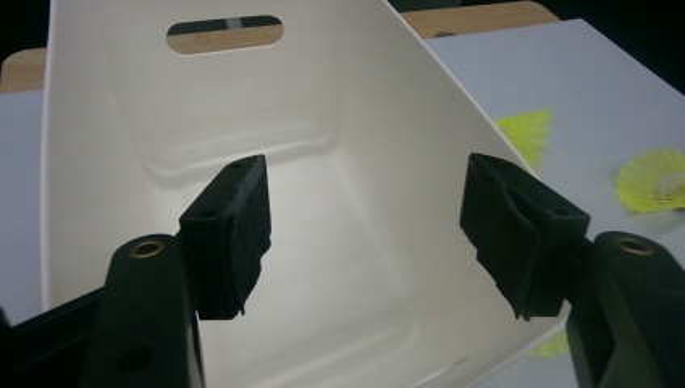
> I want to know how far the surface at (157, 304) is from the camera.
5.8cm
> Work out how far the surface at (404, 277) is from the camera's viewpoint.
27.1cm
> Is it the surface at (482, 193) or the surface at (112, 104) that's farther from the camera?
The surface at (112, 104)
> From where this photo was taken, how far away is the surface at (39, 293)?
23.9cm
